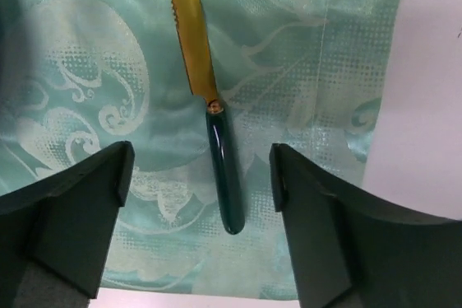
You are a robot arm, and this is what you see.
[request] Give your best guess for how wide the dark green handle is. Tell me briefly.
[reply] Roughly 1.2 centimetres.
